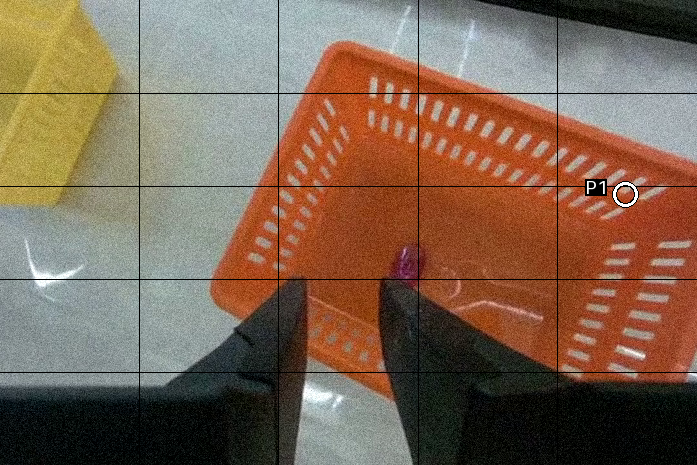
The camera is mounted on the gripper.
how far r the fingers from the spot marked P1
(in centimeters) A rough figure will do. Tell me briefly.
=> Approximately 13 cm.
